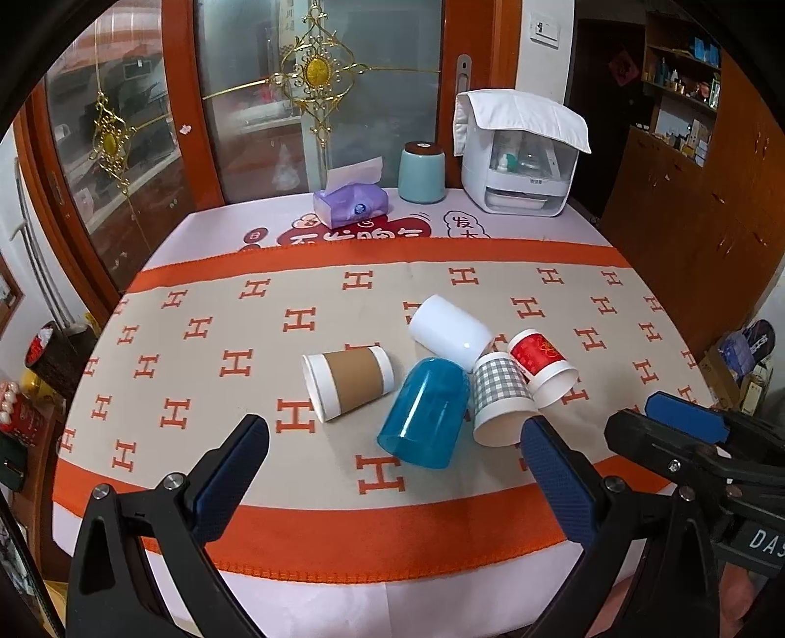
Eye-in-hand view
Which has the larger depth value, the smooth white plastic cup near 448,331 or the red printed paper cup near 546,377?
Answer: The smooth white plastic cup
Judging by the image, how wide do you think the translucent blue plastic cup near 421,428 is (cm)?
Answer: 7.0cm
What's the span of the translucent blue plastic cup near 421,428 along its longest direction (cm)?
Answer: 11.1cm
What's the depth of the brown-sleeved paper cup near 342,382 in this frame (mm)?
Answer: 297mm
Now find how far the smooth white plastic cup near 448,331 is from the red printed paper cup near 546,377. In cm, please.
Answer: 12.4cm
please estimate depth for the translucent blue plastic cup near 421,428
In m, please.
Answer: 0.265m
